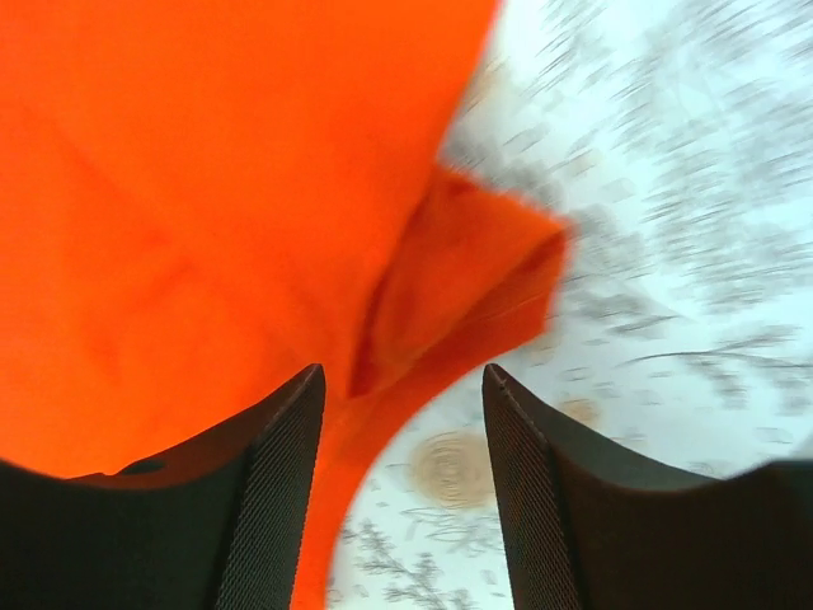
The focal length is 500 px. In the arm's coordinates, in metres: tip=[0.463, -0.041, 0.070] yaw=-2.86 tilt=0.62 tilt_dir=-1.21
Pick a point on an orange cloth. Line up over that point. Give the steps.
Orange cloth: pixel (233, 215)
Spot straight below the gripper: (408, 338)
Error right in the image ≈ -0.063 m
Error up in the image ≈ 0.044 m
Image right, in the arm's axes = (cos(yaw), sin(yaw)) = (cos(-2.86), sin(-2.86)) = (-0.961, -0.278)
Image up, in the arm's axes = (-sin(yaw), cos(yaw)) = (0.278, -0.961)
Move = error right × image right + error up × image up = -0.063 × (-0.961, -0.278) + 0.044 × (0.278, -0.961) = (0.073, -0.025) m
Target = tip + move = (0.463, -0.041) + (0.073, -0.025) = (0.536, -0.066) m
Length of the move = √(0.073² + (-0.025)²) = 0.077 m
Lined up to begin with (within 0.02 m)? 0.077 ≥ 0.02, so no
